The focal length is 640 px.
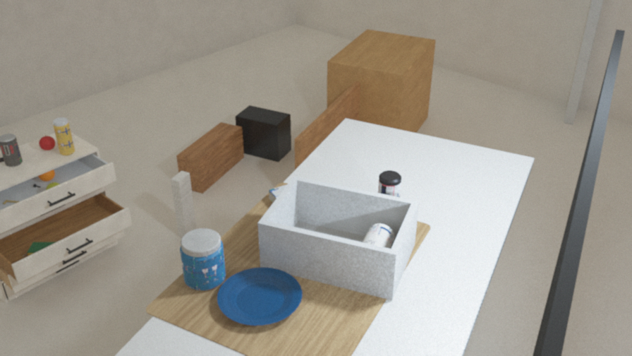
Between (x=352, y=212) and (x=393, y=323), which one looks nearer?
(x=393, y=323)

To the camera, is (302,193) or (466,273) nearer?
(466,273)

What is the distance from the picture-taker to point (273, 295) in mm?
1322

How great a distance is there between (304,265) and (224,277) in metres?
0.172

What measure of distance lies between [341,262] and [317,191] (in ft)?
0.742

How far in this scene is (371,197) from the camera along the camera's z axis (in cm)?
143.5

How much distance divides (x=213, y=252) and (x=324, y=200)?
1.023 ft

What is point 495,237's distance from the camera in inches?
59.06

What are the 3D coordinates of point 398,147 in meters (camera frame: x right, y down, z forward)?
(0.243, -0.088, 1.867)

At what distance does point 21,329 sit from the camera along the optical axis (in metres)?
2.502

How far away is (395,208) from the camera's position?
1427 mm

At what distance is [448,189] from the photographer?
167.6 cm

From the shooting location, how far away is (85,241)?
101.69 inches

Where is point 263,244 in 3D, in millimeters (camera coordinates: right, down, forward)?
(-113, 142, 1367)

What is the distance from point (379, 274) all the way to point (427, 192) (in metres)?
0.435

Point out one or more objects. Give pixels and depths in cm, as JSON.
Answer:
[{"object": "plate", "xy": [259, 296], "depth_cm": 132.1}, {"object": "jar", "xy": [202, 259], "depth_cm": 129.2}]

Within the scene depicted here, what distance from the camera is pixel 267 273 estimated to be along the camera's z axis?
53.86 inches

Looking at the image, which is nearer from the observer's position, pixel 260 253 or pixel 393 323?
pixel 393 323
